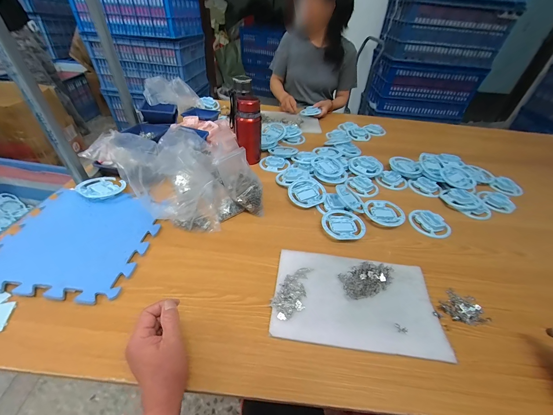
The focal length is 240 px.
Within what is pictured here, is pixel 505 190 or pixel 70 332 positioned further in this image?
pixel 505 190

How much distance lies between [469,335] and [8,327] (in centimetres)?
79.3

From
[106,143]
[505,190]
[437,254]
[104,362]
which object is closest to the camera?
[104,362]

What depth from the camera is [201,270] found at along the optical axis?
1.659ft

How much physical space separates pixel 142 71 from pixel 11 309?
2510 mm

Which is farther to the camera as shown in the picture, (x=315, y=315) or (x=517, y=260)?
(x=517, y=260)

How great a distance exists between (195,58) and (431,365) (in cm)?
289.5

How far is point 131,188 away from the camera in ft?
2.157

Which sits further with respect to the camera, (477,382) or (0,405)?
(0,405)

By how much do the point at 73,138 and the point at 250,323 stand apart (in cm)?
270.9

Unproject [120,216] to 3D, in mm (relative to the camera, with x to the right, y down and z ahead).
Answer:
(-376, 21, 587)

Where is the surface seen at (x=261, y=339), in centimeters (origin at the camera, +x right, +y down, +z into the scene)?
(-2.4, 22.3, 41.1)

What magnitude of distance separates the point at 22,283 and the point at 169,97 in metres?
0.831

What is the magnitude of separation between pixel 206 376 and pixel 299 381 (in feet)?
0.462

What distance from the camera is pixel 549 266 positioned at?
1.875ft

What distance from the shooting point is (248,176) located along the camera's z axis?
0.635 metres

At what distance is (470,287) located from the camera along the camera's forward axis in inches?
20.41

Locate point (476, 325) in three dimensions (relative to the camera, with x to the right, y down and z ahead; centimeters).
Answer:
(37.2, 21.9, 45.5)

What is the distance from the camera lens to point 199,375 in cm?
36.6

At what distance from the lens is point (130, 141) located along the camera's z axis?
2.407 ft

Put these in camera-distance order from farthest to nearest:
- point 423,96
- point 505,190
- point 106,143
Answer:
point 423,96
point 505,190
point 106,143

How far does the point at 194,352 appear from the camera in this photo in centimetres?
38.8

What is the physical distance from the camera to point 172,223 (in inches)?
23.59
